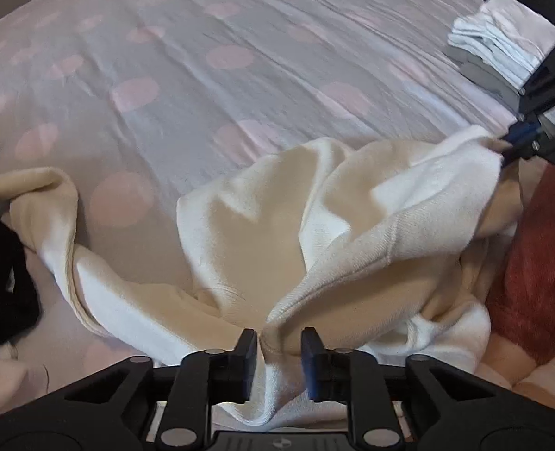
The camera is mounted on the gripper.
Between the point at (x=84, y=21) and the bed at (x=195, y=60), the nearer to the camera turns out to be the bed at (x=195, y=60).
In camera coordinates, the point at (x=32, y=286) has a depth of 27.9 centimeters.
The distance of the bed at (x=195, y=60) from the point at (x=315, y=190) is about 30.6 centimeters.
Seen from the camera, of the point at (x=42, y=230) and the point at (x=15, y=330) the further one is the point at (x=42, y=230).
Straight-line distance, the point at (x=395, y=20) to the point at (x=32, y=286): 74.6 centimeters.
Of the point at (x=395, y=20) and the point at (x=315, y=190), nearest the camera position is the point at (x=315, y=190).
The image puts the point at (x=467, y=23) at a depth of 44.8 centimeters.
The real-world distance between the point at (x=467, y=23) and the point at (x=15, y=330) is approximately 75.0 centimeters.
